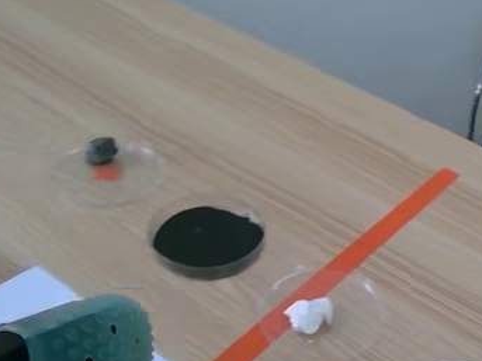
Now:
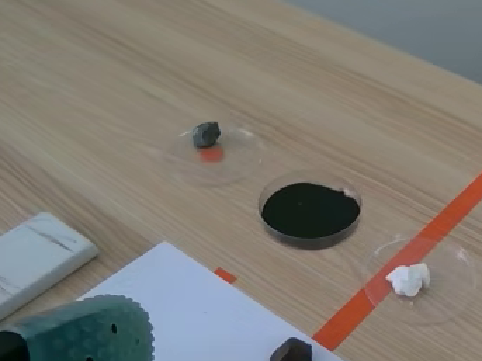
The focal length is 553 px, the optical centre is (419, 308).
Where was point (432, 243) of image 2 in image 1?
[340, 276]
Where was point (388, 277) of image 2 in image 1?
[287, 312]
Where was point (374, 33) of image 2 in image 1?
[317, 58]
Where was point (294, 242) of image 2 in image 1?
[186, 271]
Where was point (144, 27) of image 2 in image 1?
[49, 34]
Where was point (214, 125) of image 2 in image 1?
[109, 141]
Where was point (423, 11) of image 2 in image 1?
[367, 39]
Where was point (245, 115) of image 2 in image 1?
[150, 133]
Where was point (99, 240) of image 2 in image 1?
out of view
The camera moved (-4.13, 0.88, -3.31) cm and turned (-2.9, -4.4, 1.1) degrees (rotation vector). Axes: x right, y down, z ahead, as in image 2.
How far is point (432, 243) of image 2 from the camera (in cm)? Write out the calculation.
In image 1: (340, 276)
Lens distortion: small
With the camera's turn undone = (340, 276) rotated by (2.9, 4.4, -1.1) degrees = (382, 249)
Disparity in x = 382 - 432 = -50 px
Pixels from centre = 382 - 419 = -37 px
Depth = (focal length * move right - pixels from centre * move ahead) / disparity = (553 * (-4.13) - (-37) * (-3.31)) / (-50) = (-2283.89 - 122.47) / (-50) = -2406.36 / (-50) = 48.1 cm
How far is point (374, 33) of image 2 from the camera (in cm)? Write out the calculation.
In image 1: (317, 58)
Lens distortion: small
With the camera's turn undone = (317, 58) rotated by (2.9, 4.4, -1.1) degrees = (353, 28)
Disparity in x = 353 - 374 = -21 px
Pixels from centre = 353 - 419 = -66 px
Depth = (focal length * move right - pixels from centre * move ahead) / disparity = (553 * (-4.13) - (-66) * (-3.31)) / (-21) = (-2283.89 - 218.46) / (-21) = -2502.35 / (-21) = 119.2 cm
